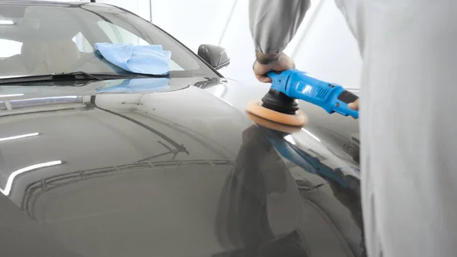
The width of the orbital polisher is 0.16 m.
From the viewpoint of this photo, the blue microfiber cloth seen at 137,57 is 2.37 m away.
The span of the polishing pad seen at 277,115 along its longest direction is 0.18 m.
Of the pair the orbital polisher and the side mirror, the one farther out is the side mirror.
